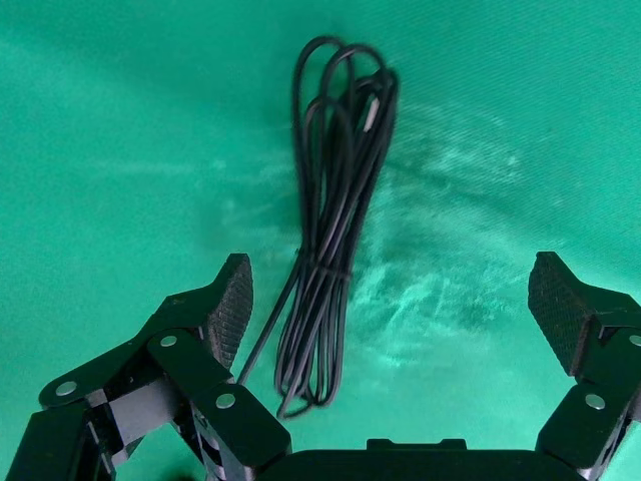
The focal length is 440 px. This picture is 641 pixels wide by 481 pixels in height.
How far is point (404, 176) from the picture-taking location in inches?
6.60

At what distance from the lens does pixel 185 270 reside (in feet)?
0.561

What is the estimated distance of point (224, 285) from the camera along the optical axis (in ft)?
0.415

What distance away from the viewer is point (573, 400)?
7.6 cm

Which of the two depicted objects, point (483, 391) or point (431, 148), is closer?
point (431, 148)

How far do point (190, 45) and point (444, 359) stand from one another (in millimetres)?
161

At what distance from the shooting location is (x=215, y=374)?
0.090 m

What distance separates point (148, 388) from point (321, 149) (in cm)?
9.4

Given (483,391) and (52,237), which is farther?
(483,391)

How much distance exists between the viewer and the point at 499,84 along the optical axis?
160 millimetres

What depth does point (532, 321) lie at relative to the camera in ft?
0.638

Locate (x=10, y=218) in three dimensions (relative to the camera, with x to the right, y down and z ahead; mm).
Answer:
(-105, -7, 159)

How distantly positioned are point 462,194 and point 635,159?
0.080 meters

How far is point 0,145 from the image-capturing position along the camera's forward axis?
0.499ft

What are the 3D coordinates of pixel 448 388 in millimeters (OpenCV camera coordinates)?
(61, 70, 200)

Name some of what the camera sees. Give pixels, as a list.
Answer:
- thin black looped cable (335, 230)

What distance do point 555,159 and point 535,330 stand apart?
0.262 feet
